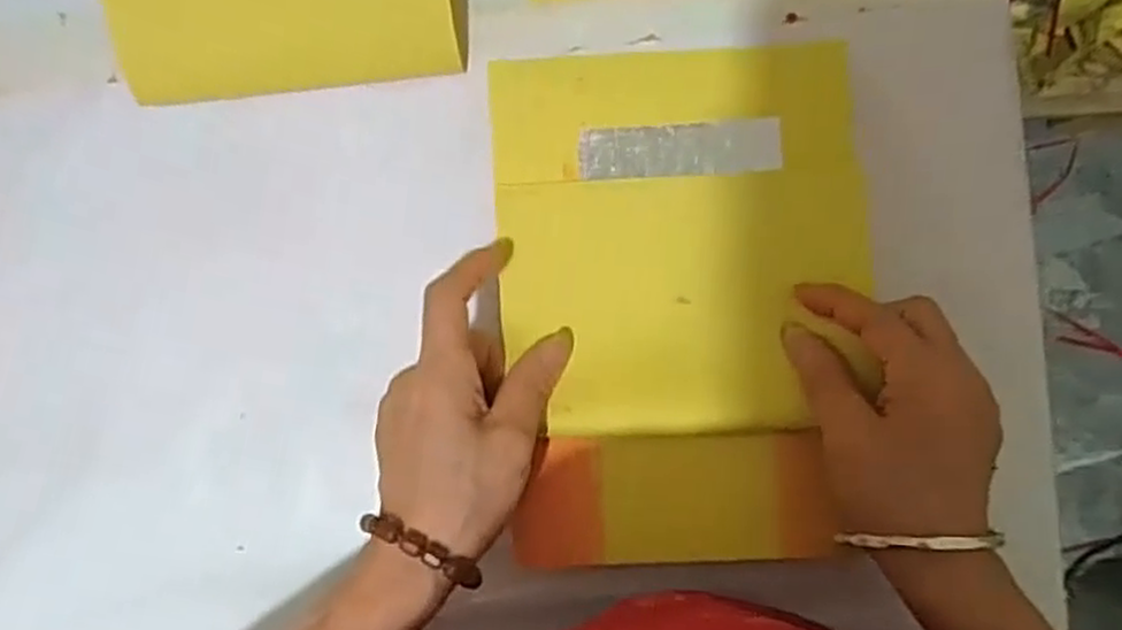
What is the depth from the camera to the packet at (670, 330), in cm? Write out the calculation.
Edges: (677, 50), (677, 563)
True size across the view: about 22.6 cm
Size in the image = 563 - 50 = 513 px
Focal length: about 870 px
Distance from the camera = focal length * true size / size in the image = 870 * 22.6 / 513 = 38.3 cm
